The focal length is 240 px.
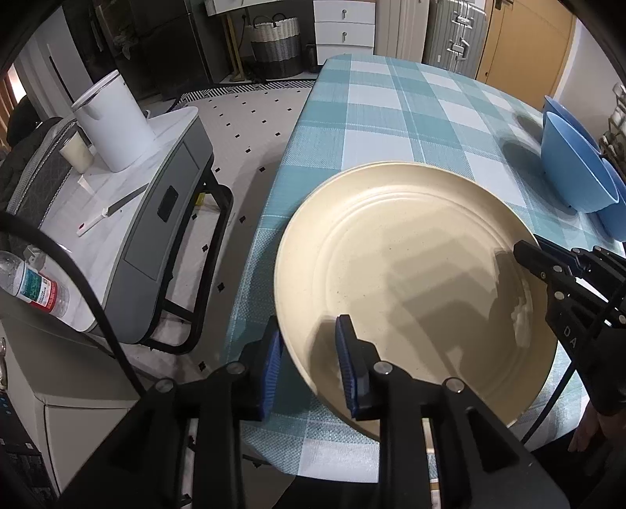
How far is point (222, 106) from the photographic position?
3.669 ft

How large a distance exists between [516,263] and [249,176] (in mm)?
841

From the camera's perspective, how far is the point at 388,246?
0.162 metres

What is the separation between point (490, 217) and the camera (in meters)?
0.157

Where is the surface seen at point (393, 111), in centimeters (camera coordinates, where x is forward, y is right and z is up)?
(26.4, 11.0, 19.9)

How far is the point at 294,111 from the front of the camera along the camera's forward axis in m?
1.007

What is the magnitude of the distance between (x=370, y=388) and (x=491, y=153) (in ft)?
1.068

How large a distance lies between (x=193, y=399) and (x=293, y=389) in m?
0.089

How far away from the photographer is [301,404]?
13.4cm

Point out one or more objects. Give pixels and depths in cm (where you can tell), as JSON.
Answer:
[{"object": "water bottle", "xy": [31, 286]}, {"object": "checked table", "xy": [391, 106], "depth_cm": 27.1}, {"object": "large cream plate", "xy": [411, 266], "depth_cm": 15.5}, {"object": "white canister", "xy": [114, 121]}, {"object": "grey side cart", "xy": [144, 236], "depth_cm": 37.2}]

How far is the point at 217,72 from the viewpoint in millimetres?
1224

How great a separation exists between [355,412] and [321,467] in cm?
9.8

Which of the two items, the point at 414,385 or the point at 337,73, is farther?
the point at 337,73

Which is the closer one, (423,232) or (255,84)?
(423,232)

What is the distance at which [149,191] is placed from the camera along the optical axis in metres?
0.369

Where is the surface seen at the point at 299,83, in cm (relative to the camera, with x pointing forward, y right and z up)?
(117.8, -6.7, 108.0)

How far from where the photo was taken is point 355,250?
0.529 ft
